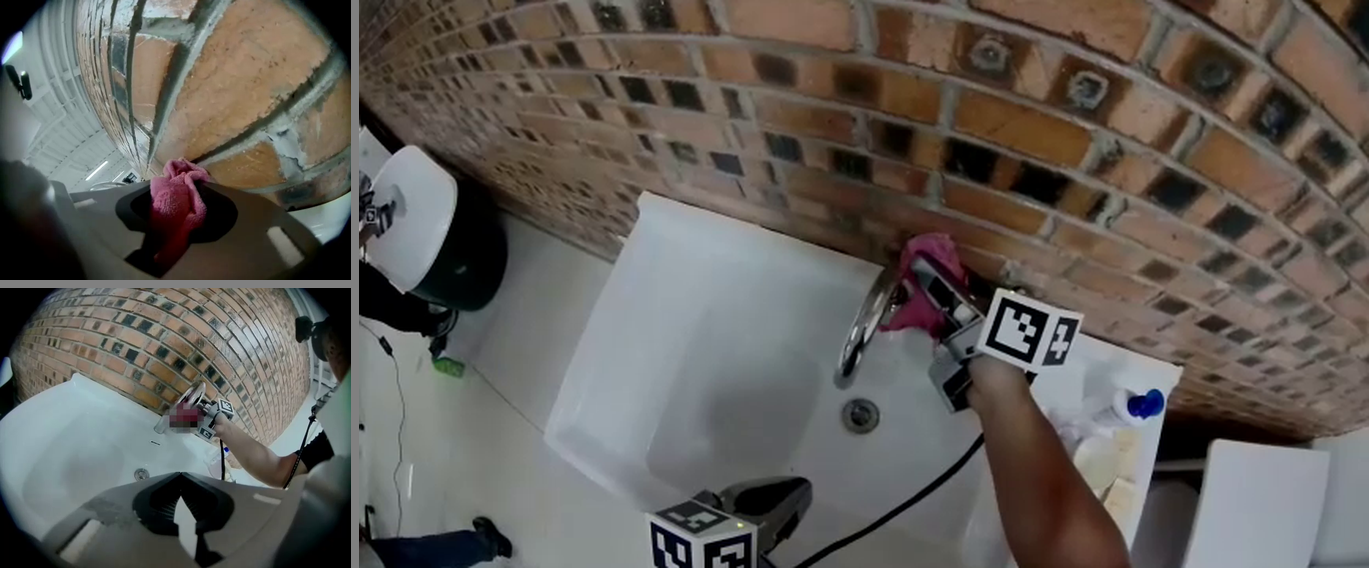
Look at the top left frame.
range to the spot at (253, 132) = 3.8 centimeters.
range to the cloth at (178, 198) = 6.9 centimeters.
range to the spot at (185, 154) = 9.7 centimeters.
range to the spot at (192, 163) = 10.3 centimeters.
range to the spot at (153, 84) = 6.2 centimeters.
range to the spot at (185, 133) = 7.4 centimeters.
